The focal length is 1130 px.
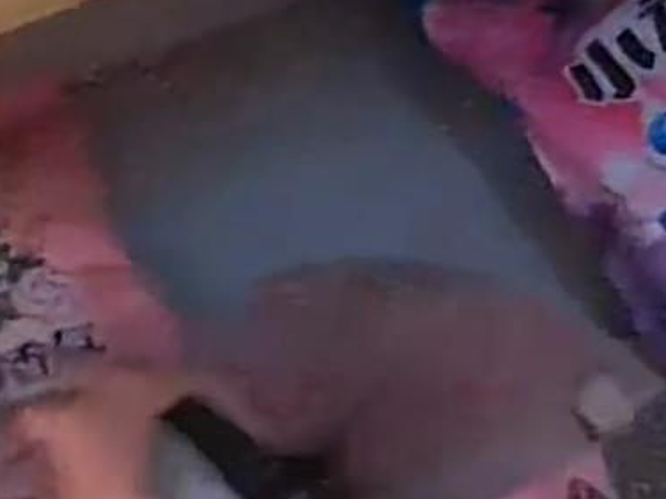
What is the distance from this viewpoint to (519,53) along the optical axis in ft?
2.68

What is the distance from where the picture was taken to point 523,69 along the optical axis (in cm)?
81.0

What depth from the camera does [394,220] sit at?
833 mm

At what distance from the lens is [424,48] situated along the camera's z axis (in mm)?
839

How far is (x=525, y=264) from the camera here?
783mm

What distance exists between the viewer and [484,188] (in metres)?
0.80

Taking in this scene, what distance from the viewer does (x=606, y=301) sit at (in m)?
0.74

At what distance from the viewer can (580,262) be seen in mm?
759

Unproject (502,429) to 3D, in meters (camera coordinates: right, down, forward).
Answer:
(0.070, 0.073, 0.464)

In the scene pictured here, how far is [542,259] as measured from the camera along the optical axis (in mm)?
777
